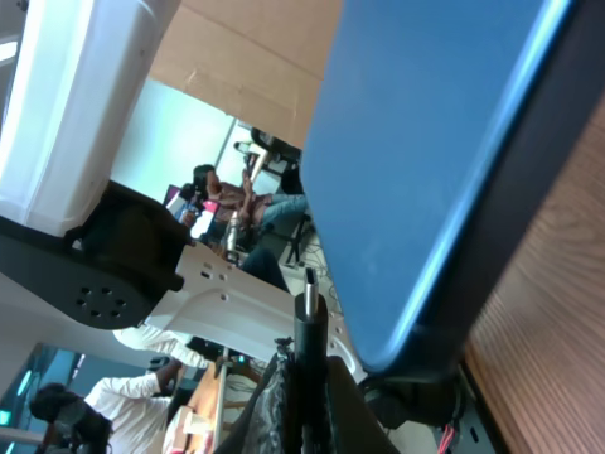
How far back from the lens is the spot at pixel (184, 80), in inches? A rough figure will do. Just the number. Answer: 31
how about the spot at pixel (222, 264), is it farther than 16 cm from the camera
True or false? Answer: True
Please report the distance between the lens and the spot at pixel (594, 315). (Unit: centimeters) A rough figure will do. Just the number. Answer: 36
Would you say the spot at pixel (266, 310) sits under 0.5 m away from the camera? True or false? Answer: True
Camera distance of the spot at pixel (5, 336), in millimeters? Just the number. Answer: 3959
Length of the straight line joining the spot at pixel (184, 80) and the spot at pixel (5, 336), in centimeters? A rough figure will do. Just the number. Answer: 428
